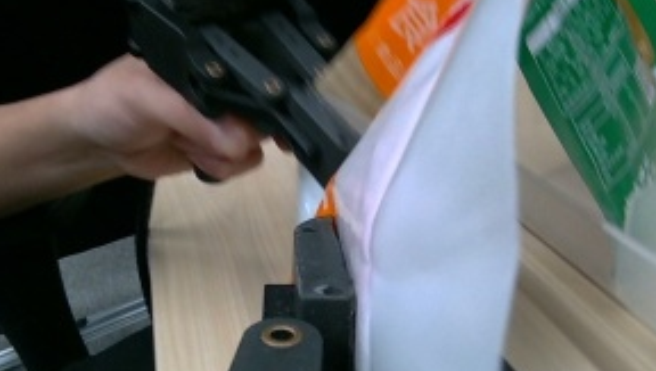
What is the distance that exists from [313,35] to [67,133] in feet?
0.521

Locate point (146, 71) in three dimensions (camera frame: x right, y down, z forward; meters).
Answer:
(-0.084, -0.053, 0.226)

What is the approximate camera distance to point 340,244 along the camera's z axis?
9.9 centimetres

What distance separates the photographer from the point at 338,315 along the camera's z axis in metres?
0.079

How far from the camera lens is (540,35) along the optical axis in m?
0.204

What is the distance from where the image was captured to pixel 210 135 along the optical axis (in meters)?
0.212

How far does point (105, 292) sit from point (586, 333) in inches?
52.08

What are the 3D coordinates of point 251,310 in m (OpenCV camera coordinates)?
(-0.046, 0.075, 0.289)

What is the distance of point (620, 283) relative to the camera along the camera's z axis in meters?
0.221

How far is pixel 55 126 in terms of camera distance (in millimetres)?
277

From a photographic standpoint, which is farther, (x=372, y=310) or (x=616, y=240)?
(x=616, y=240)

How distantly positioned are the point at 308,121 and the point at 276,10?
73 mm

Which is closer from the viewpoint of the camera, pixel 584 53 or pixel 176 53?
pixel 176 53

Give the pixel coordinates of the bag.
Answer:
(440, 228)

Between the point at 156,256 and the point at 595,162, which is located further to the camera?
the point at 156,256

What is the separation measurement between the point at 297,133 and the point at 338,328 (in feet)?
0.342

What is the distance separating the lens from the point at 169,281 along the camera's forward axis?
1.082ft

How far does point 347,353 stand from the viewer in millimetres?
80
